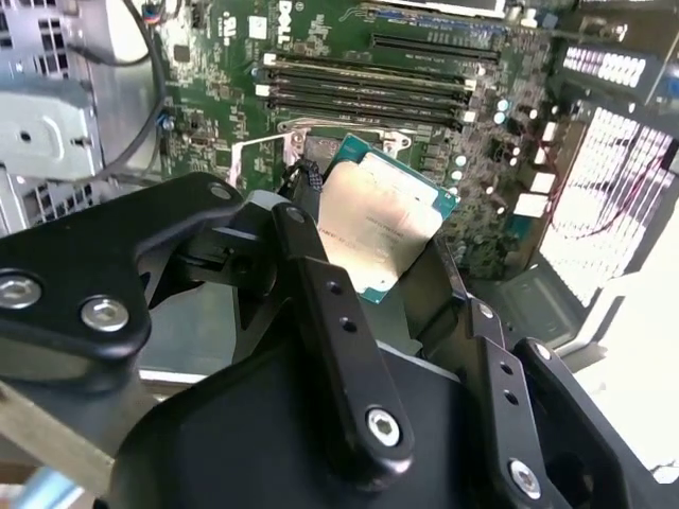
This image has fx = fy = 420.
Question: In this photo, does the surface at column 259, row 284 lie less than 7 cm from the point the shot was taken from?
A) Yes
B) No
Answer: B

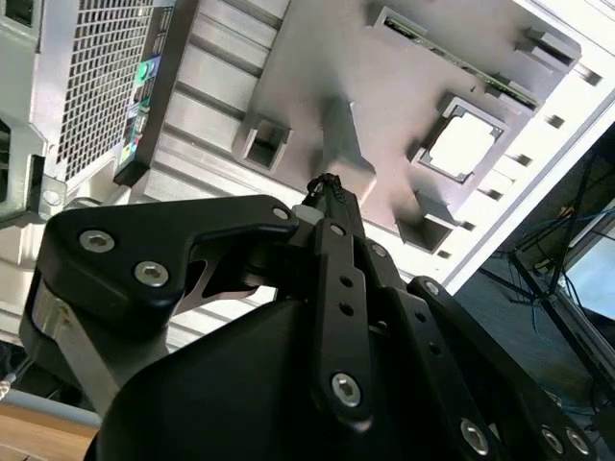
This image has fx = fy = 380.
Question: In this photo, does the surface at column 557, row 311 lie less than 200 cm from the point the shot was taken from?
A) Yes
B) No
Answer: A

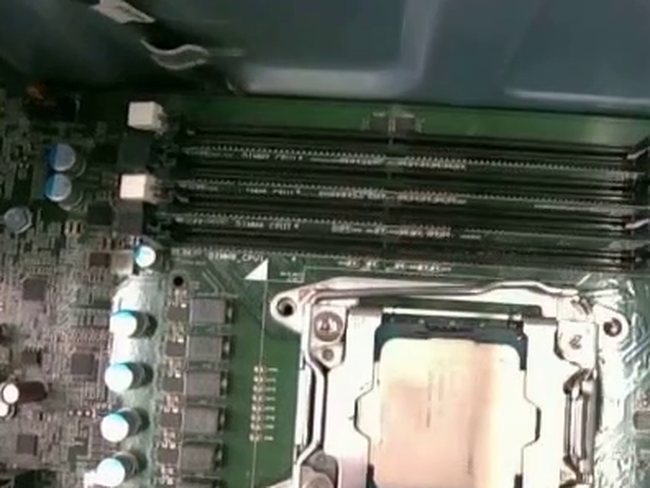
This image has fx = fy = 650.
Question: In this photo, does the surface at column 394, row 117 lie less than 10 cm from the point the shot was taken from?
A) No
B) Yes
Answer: A

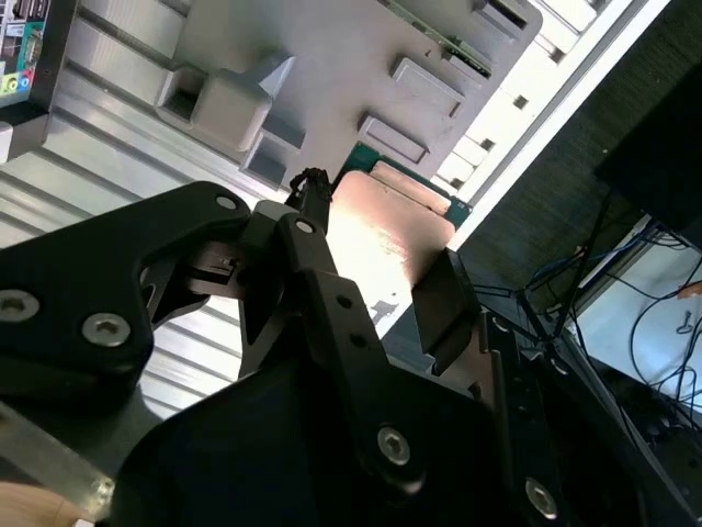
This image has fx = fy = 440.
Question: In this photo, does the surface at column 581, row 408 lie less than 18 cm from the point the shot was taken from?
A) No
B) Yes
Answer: B

